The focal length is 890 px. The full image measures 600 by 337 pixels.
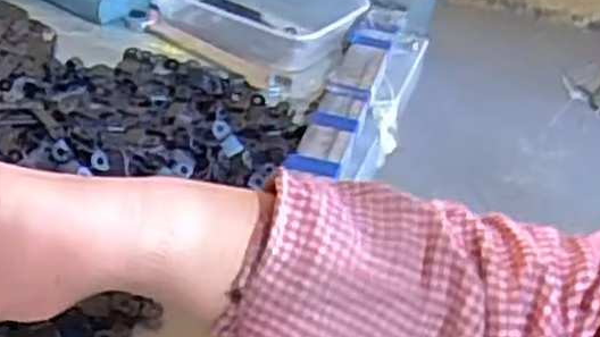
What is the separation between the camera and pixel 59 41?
0.644m

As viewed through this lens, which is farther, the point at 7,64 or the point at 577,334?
the point at 7,64

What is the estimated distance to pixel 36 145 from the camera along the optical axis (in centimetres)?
50.8

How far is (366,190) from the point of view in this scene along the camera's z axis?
15.56 inches

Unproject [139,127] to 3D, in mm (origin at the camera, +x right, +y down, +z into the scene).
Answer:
(-99, -25, 544)

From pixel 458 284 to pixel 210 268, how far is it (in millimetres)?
100

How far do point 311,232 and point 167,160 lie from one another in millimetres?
172

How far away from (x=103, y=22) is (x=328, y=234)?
0.393 metres

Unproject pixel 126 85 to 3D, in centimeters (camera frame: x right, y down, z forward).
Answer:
(-11.9, -5.7, 60.6)

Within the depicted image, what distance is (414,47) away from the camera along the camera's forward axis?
72.6 cm

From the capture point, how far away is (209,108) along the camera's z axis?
1.927ft

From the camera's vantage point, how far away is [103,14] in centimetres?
68.9

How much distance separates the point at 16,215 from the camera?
0.327 metres

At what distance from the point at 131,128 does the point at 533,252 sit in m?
0.256

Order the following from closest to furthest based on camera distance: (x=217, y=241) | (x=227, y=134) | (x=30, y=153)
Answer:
(x=217, y=241) < (x=30, y=153) < (x=227, y=134)

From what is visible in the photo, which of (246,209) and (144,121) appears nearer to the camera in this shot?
(246,209)

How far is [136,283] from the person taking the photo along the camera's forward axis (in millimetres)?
357

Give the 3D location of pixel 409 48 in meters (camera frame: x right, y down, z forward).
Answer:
(0.088, -0.097, 0.723)

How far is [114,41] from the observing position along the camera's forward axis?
26.48 inches

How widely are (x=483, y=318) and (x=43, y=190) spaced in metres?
0.181

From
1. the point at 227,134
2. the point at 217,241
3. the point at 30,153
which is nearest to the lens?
the point at 217,241

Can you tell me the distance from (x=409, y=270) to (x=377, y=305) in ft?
0.068

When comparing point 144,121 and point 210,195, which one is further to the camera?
point 144,121
